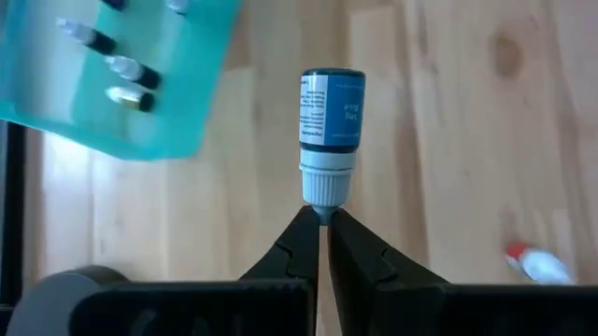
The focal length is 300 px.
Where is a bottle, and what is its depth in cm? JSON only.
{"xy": [333, 87], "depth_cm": 8.5}
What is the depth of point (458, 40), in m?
0.223
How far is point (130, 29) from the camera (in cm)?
30.8
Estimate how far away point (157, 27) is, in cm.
29.9
